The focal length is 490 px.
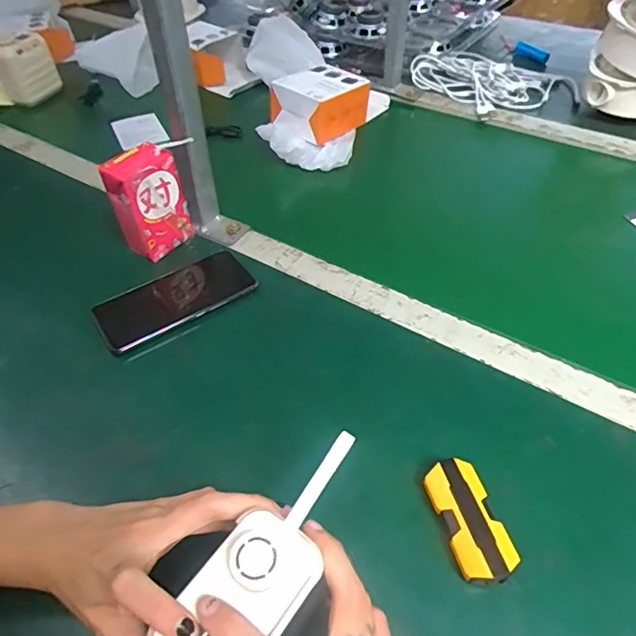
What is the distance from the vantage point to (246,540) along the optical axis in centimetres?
24.5

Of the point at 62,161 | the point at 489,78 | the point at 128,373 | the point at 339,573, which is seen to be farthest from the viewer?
the point at 489,78

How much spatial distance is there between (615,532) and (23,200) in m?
0.84

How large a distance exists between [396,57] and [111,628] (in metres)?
0.84

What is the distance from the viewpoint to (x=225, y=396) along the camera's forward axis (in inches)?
16.79

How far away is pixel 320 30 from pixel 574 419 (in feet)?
2.79

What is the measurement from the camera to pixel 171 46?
46.2 cm

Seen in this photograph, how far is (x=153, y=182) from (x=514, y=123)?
565 millimetres

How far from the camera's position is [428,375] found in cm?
43.3

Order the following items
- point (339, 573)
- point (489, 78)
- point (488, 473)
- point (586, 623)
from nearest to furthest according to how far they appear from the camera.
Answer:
point (339, 573), point (586, 623), point (488, 473), point (489, 78)

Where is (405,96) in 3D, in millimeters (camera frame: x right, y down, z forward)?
(147, -371, 816)

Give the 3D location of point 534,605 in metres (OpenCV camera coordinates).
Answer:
(0.137, 0.181, 0.309)

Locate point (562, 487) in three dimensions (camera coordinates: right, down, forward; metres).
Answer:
(0.179, 0.124, 0.359)

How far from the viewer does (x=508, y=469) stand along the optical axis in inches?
14.53

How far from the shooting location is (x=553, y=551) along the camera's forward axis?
329 millimetres

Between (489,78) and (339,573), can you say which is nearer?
(339,573)

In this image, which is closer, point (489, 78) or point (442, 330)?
point (442, 330)

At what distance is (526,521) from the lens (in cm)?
34.3

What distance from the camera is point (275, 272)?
540 millimetres

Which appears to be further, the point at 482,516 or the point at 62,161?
the point at 62,161

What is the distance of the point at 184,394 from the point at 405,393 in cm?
19.2

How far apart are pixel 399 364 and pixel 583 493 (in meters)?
0.17

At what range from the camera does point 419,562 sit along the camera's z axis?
326mm
